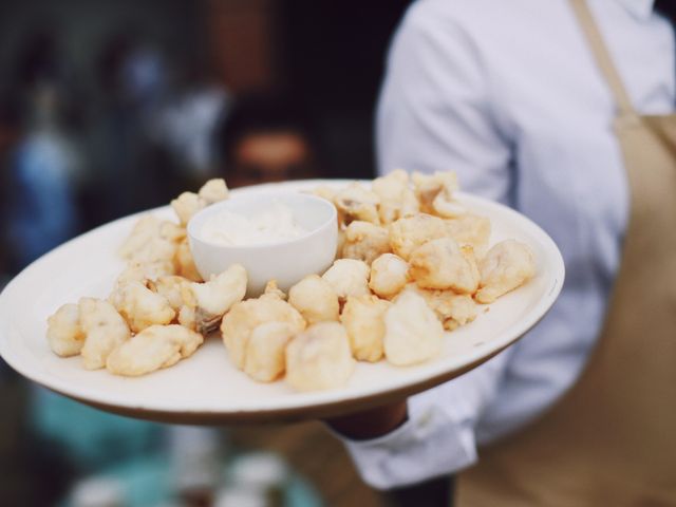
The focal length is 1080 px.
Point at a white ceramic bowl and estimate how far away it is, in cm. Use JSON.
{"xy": [275, 252], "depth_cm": 61.0}
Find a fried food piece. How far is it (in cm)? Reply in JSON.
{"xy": [153, 350], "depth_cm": 57.0}
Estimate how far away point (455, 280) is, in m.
0.59
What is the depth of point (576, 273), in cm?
78.1
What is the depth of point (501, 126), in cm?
77.2
